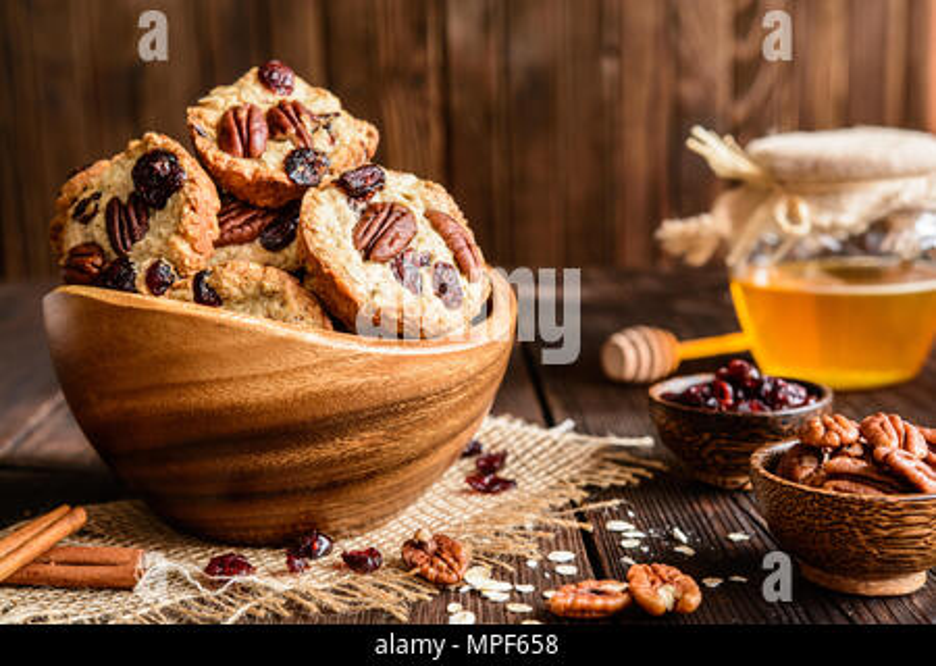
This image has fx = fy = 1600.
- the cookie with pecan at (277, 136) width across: 0.077 m.
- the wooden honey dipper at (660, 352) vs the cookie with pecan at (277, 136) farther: The wooden honey dipper.
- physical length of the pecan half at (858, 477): 0.030 m.
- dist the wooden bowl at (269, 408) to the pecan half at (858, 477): 0.217 m.
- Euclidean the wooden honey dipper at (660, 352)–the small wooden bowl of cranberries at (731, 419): 0.191 m.
